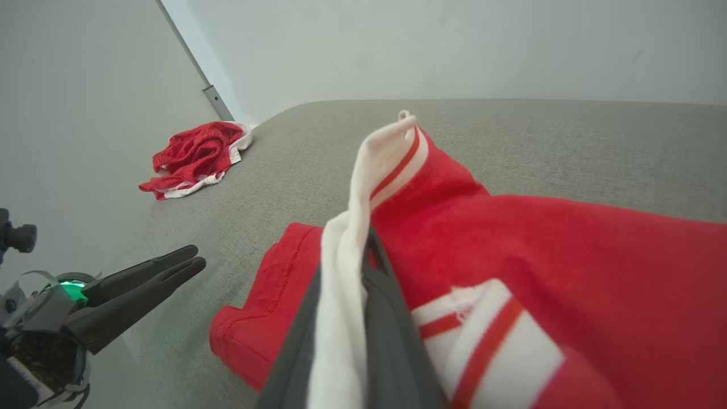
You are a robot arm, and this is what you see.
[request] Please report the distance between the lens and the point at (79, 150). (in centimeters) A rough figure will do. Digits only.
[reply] 78
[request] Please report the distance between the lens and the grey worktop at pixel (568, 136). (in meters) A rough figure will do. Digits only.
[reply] 0.24
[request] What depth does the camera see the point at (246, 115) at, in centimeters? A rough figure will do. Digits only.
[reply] 110
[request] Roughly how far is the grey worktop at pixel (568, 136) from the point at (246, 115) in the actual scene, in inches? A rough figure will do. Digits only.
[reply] 44
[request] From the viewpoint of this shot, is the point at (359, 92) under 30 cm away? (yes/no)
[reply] No.
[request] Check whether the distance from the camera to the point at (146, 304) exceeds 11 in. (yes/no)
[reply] No.
